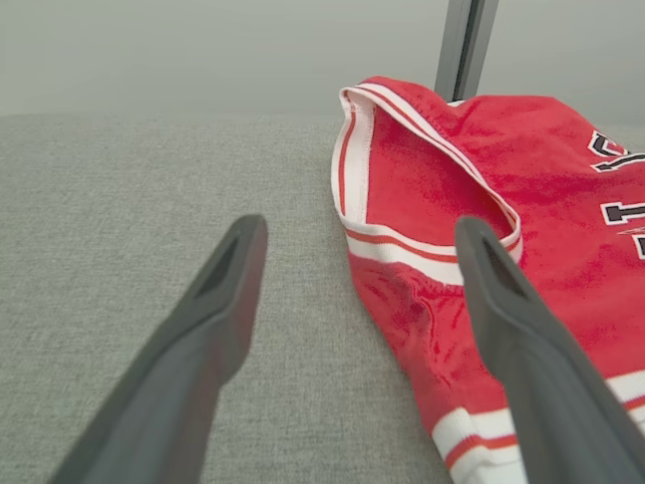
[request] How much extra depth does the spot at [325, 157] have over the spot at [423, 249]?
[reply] 124 mm
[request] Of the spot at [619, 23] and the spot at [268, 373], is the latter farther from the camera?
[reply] No
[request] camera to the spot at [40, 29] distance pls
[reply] 638 mm
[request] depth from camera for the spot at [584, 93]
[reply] 663 mm
